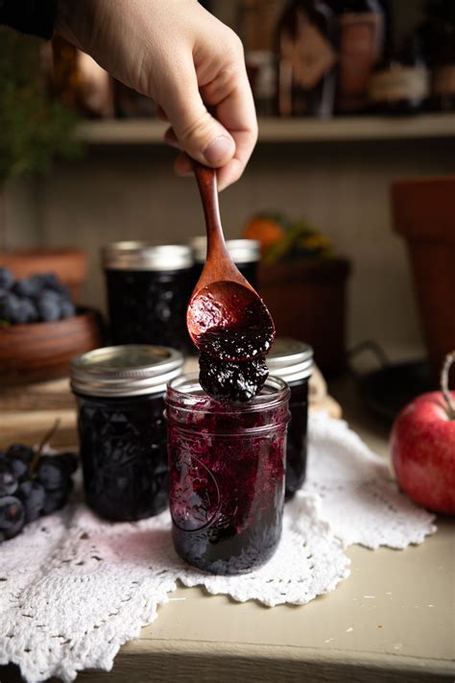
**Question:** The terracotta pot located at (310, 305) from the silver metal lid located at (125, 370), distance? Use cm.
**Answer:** 34.8 cm

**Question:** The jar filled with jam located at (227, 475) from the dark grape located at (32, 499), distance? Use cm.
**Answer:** 13.2 cm

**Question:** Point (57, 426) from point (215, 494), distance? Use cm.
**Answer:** 17.9 cm

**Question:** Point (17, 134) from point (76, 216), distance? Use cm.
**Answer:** 22.1 cm

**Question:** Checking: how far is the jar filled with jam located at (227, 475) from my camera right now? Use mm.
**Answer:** 515 mm

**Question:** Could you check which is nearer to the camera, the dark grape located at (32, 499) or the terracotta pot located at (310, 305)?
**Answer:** the dark grape

